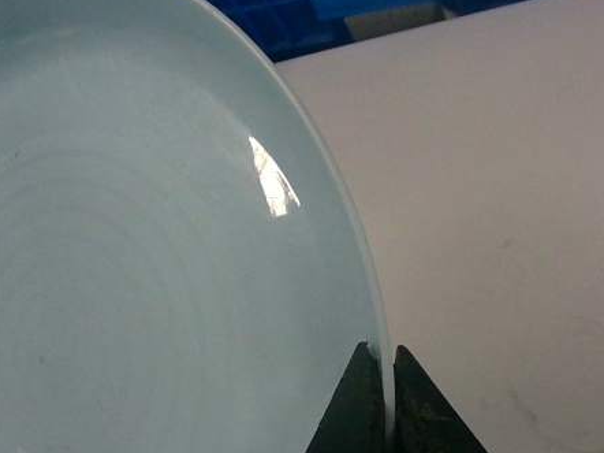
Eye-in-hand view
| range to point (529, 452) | 10 in. |
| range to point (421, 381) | 3 in. |
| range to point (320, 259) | 4 in. |
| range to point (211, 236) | 5 in. |
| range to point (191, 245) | 5 in. |
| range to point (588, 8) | 14 in. |
